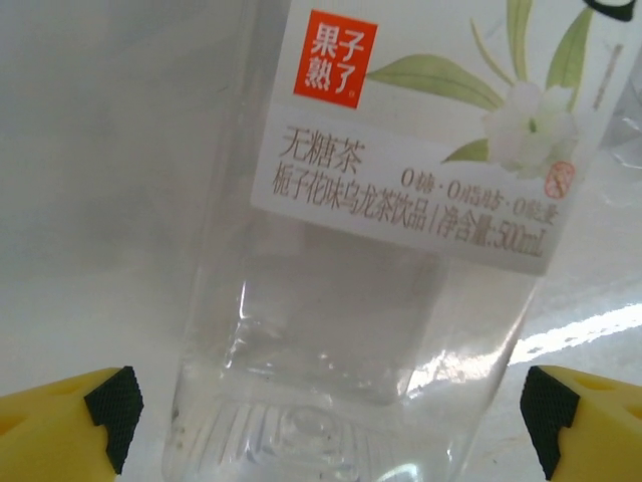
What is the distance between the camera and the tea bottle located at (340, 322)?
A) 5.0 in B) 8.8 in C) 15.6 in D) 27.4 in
A
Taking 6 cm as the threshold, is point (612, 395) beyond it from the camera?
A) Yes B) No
A
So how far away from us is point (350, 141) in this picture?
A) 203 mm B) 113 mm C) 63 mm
C
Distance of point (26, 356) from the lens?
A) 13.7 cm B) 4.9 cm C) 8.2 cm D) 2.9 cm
A
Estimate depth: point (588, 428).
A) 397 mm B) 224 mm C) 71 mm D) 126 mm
C
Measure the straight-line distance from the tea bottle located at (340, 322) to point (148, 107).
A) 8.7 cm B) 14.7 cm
A
